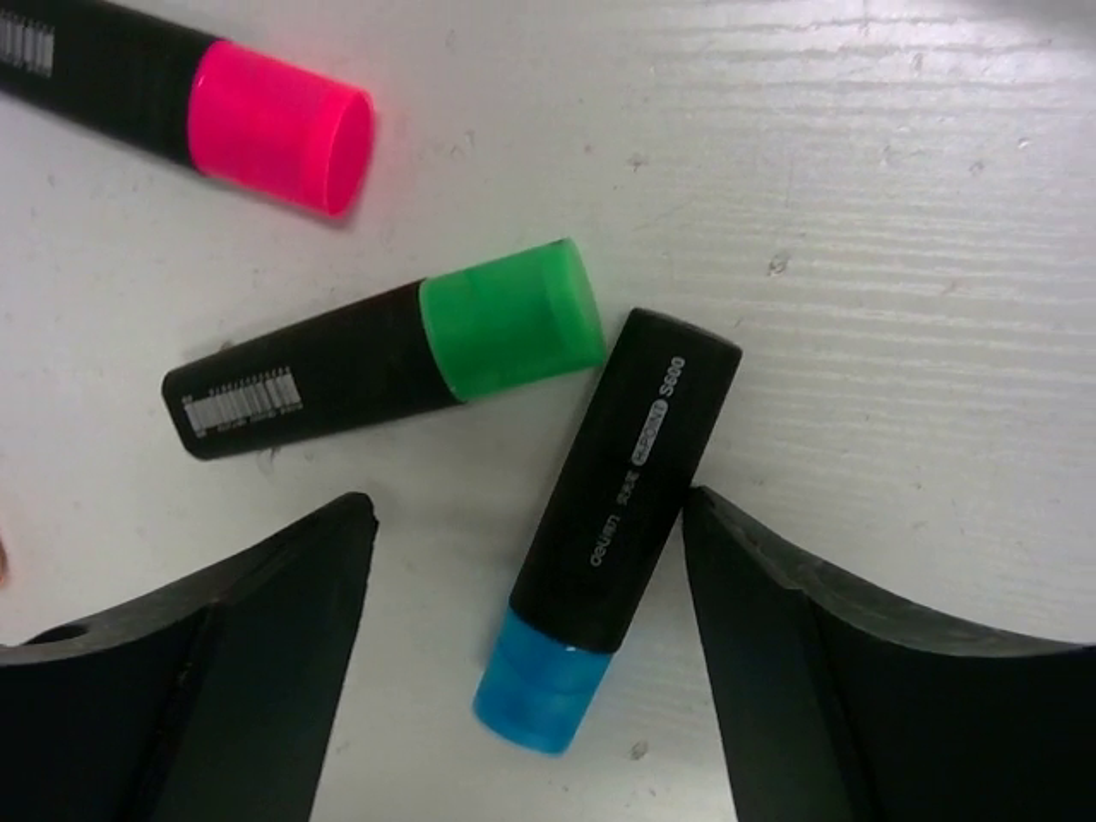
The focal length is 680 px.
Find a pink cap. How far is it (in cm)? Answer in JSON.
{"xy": [279, 129], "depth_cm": 13.0}
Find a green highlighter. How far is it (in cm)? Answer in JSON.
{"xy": [504, 324], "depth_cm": 13.2}
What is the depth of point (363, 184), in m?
0.150
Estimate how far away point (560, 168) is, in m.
0.141
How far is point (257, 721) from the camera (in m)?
0.092
